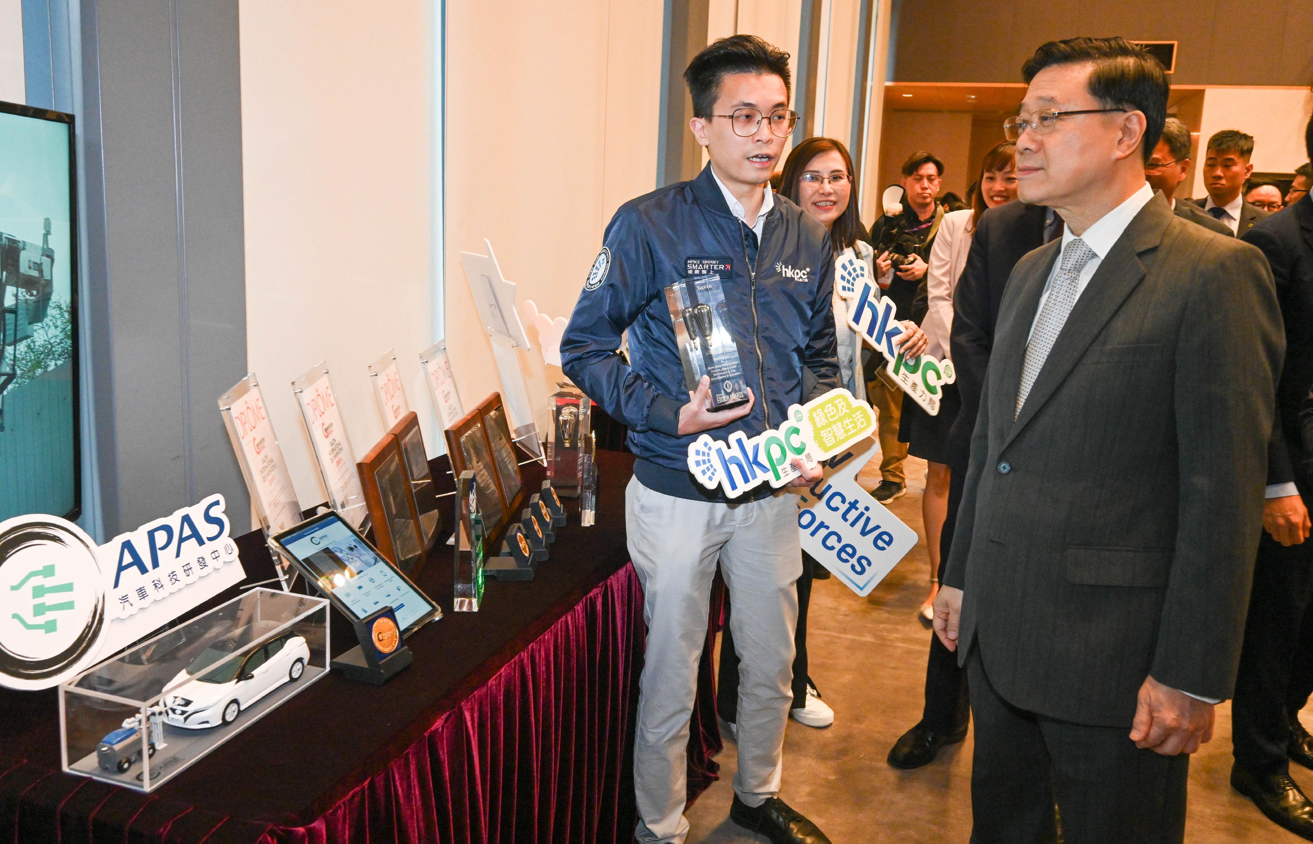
Q1. Edge to edge, how wide is the white car model at (234, 678)?
(1) 0.04 m
(2) 0.06 m
(3) 0.09 m
A1. 3

Q2. How much is the distance from the black-framed eyeglasses at (1043, 121) to the white car model at (234, 678)?
(1) 1.26 m
(2) 2.52 m
A2. 1

Q3. Compute the depth of the black trousers at (944, 661) in camera coordinates.
(1) 1.59 m
(2) 2.77 m
A3. 2

Q4. what length is the black-framed eyeglasses at (1043, 121)
(1) 0.17 m
(2) 0.09 m
A4. 1

Q5. Is the black leather shoe at (922, 746) nearer to the camera than the acrylic display case at (191, 688), or the other way round?
(1) the black leather shoe
(2) the acrylic display case
A5. 2

Q6. Quick one: depth of the white car model at (234, 678)?
(1) 2.46 m
(2) 1.59 m
(3) 1.03 m
A6. 2

